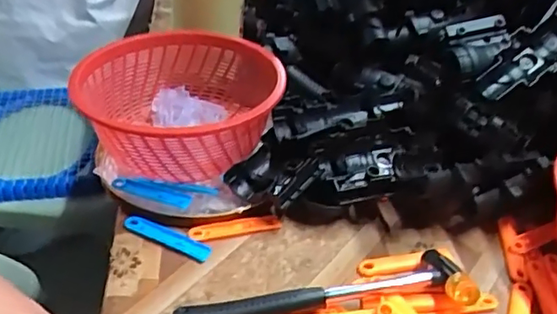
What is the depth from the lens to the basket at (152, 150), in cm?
52.1
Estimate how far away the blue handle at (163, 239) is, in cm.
44.8
